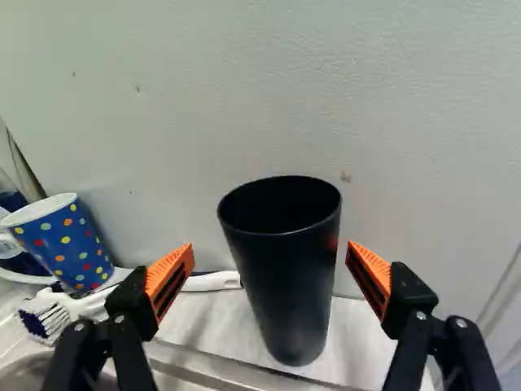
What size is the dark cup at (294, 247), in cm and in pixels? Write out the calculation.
Physical size ≈ 15.6 cm
Endpoints: (269, 178), (326, 334)
Apparent size = √((326 - 269)² + (334 - 178)²) = 166 px
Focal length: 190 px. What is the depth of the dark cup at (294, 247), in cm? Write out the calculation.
Depth = focal length × physical size / apparent size = 190 × 15.6 / 166 = 17.9 cm
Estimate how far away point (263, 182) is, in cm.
17.2
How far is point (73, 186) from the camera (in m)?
0.296
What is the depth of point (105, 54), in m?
0.186
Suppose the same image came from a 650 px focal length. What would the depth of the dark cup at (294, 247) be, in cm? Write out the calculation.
Depth = focal length × physical size / apparent size = 650 × 15.6 / 166 = 61.1 cm
